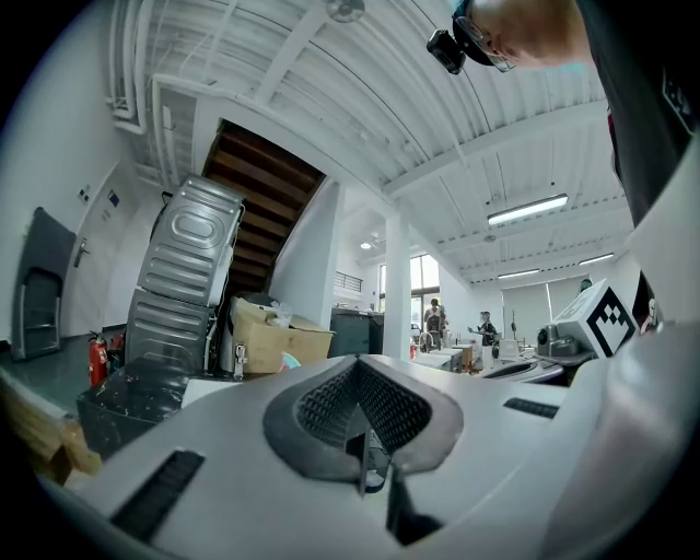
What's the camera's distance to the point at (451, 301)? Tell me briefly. 586 cm, roughly.
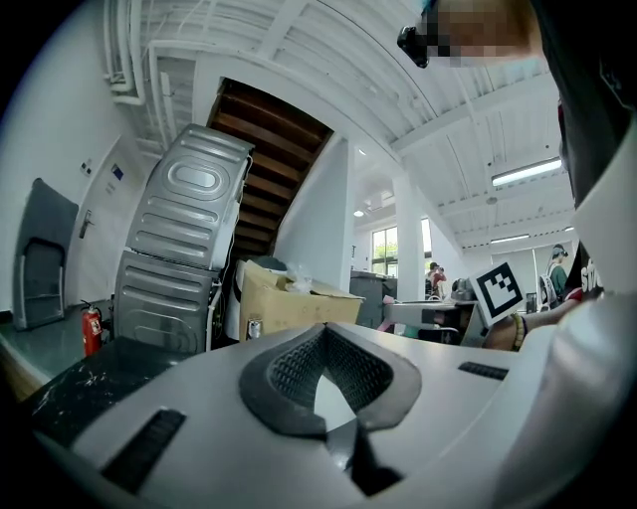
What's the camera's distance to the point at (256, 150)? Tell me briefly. 143 cm, roughly.
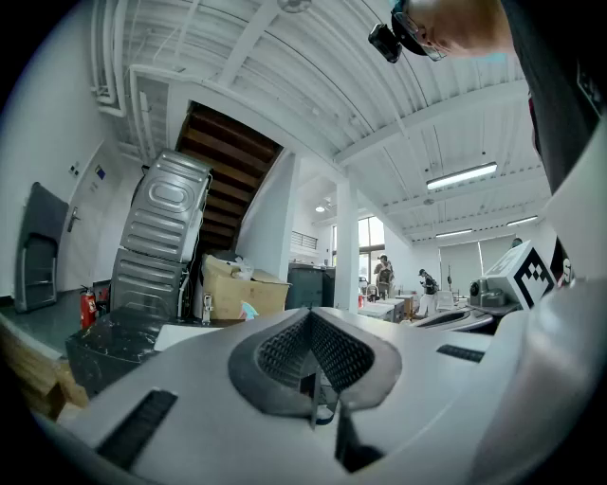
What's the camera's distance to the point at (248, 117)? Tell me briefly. 115 cm, roughly.
